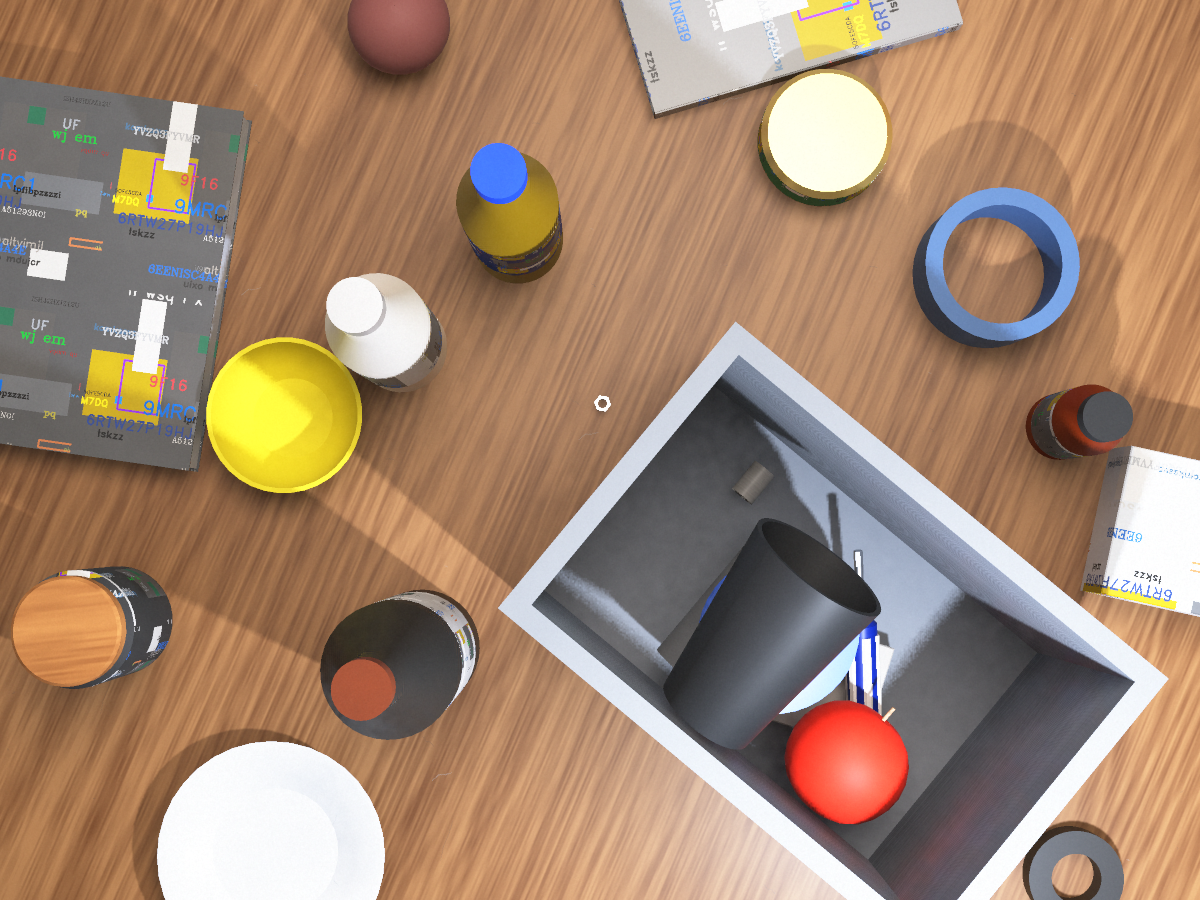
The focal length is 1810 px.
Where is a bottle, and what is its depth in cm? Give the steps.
Location: (510, 214)
Endpoints: (460, 220), (559, 206)
Span in pixels = √((559 − 460)² + (220 − 206)²) = 100 px
True span ≈ 5.8 cm
Distance = focal length × true span / span in pixels = 1810 × 5.8 / 100 = 105.0 cm
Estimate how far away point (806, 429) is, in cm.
104.3
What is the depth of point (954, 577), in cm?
115.2
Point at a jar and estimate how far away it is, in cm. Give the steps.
Location: (91, 626)
Endpoints: (80, 569), (102, 682)
Span in pixels = √((102 − 80)² + (682 − 569)²) = 115 px
True span ≈ 6.8 cm
Distance = focal length × true span / span in pixels = 1810 × 6.8 / 115 = 107.0 cm
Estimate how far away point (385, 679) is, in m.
0.887
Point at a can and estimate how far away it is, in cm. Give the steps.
Location: (824, 137)
Endpoints: (825, 69), (825, 205)
Span in pixels = 205 − 69 = 136 px
True span ≈ 8.8 cm
Distance = focal length × true span / span in pixels = 1810 × 8.8 / 136 = 117.1 cm
